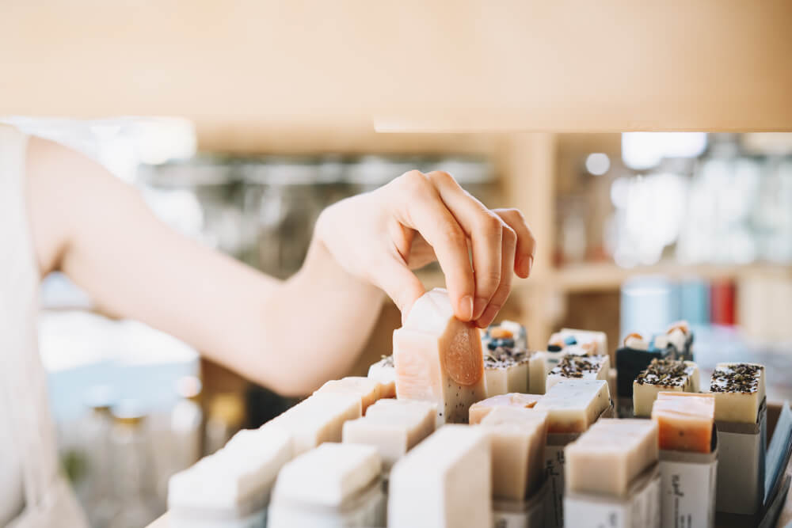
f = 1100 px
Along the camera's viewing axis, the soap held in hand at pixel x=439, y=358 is 59.3 cm out.
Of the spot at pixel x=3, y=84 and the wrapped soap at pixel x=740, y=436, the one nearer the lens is the spot at pixel x=3, y=84.
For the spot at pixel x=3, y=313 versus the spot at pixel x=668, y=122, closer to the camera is the spot at pixel x=668, y=122.
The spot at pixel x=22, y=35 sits 47.4 cm from the camera.
